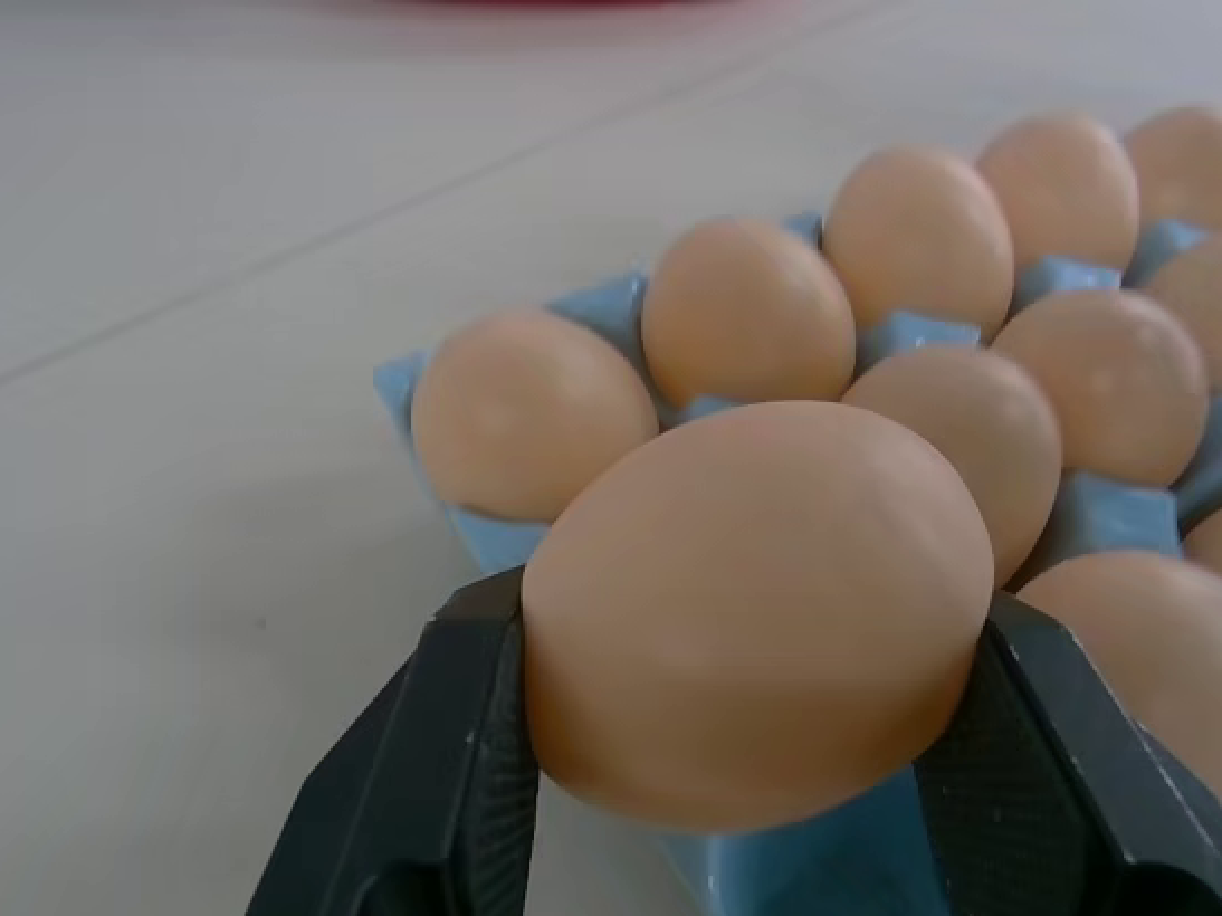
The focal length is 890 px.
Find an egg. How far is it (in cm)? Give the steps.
Location: (756, 604)
Endpoints: (525, 627), (987, 606)
Span in pixels = sqrt((987 - 525)^2 + (627 - 606)^2) = 462 px
Actual span: about 4.2 cm
Distance = focal length * actual span / span in pixels = 890 * 4.2 / 462 = 8.1 cm
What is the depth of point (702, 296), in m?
0.148
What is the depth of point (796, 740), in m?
0.075
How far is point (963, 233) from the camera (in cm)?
16.6
